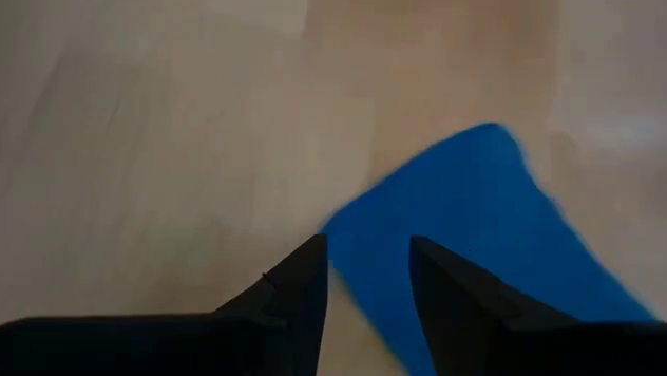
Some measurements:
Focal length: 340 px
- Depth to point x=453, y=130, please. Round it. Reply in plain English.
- The distance between the lens and point x=453, y=130 is 15 centimeters.
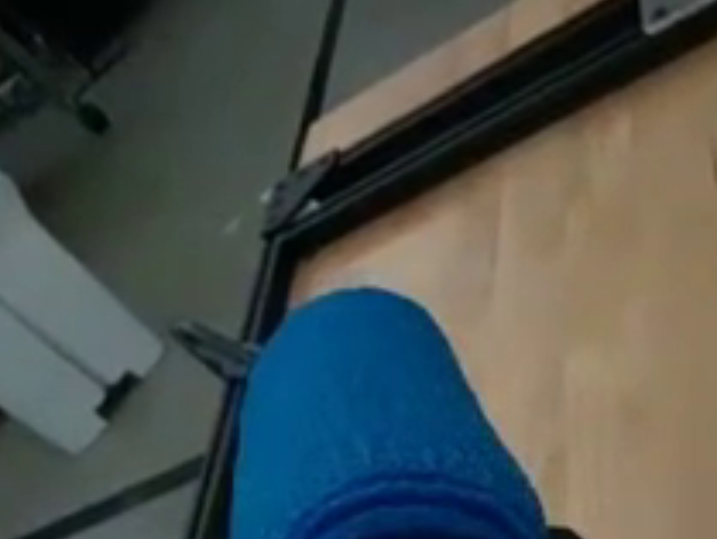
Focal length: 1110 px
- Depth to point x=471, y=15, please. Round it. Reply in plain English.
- The distance between the lens and point x=471, y=15 is 272 centimeters.
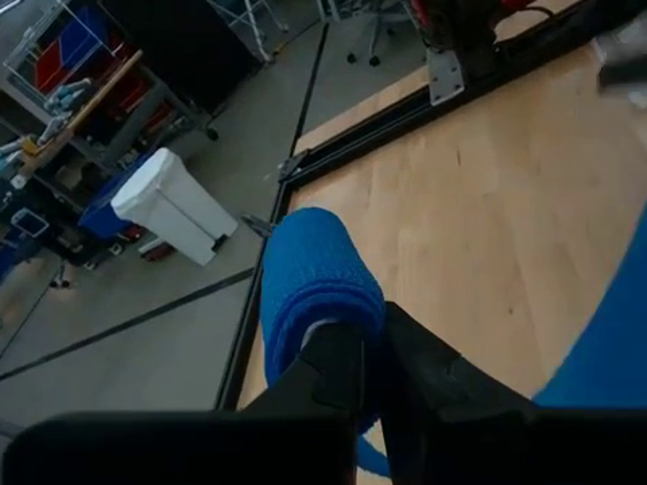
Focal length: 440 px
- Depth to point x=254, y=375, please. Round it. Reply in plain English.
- The distance between the lens and point x=254, y=375 is 53 centimeters.
